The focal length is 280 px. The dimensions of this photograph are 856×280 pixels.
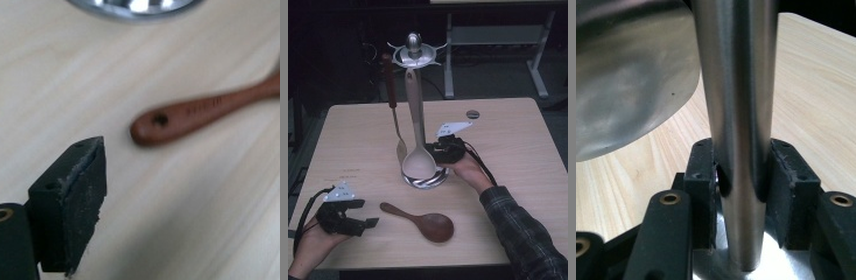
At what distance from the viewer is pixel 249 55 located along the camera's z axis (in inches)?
8.02

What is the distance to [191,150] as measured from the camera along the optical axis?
0.550 ft

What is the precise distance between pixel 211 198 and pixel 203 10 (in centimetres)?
15.7

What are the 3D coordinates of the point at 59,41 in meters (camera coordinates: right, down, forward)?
(-0.056, -0.069, 0.204)

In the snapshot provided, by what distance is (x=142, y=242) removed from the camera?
0.475 feet

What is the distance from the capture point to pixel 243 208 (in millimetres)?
153

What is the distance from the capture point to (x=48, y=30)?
208 mm

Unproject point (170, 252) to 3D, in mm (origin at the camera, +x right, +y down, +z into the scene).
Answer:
(16, 58, 143)

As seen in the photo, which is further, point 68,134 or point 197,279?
point 68,134

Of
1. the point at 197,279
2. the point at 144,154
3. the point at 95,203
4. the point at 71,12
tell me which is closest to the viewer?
the point at 95,203

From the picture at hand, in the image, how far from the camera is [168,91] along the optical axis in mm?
187

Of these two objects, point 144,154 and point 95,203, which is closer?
point 95,203

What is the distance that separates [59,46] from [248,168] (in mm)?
152

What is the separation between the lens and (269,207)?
15.3cm

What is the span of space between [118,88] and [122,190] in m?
0.070

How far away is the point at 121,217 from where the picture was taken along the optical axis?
0.494ft

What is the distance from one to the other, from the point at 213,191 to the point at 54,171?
0.344ft

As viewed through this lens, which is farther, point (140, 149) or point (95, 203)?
point (140, 149)

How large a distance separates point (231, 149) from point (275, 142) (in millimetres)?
31

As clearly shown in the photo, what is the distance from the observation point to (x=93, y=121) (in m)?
0.176

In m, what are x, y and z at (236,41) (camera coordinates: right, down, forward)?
(0.076, -0.077, 0.210)

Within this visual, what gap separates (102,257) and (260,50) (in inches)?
7.16

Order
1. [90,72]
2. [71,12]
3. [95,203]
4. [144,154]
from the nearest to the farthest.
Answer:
[95,203], [144,154], [90,72], [71,12]
